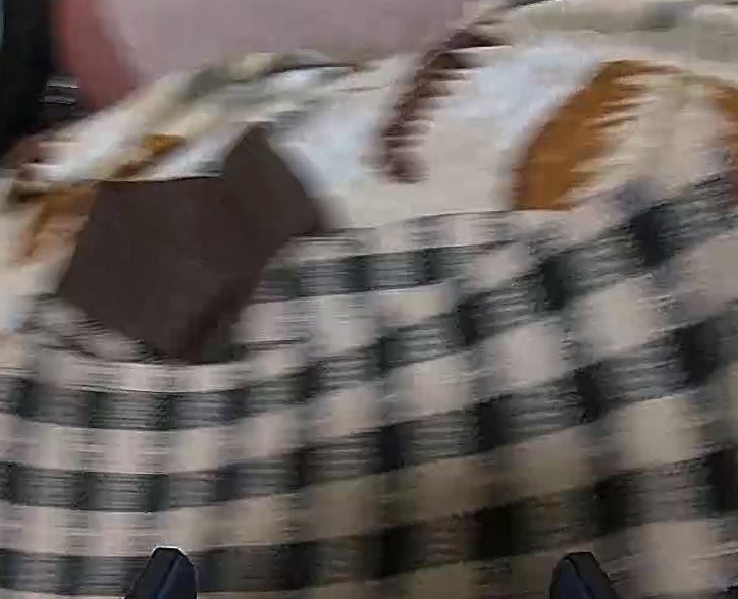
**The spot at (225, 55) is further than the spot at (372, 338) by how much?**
About 23.2 cm.

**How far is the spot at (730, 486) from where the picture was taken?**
About 12.5 cm.

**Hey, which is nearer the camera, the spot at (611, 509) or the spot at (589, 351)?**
The spot at (611, 509).

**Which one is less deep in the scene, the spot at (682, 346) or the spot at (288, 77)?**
The spot at (682, 346).

